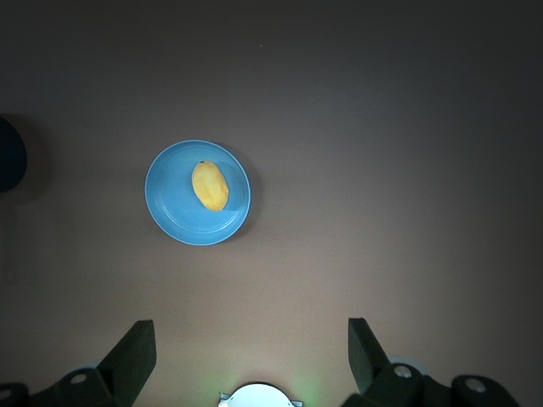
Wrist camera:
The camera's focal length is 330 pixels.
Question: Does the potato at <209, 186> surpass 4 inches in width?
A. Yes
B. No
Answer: B.

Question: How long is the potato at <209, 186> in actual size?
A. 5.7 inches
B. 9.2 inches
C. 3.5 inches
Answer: C.

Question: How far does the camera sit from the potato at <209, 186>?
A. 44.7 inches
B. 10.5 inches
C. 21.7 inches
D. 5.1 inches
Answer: C.

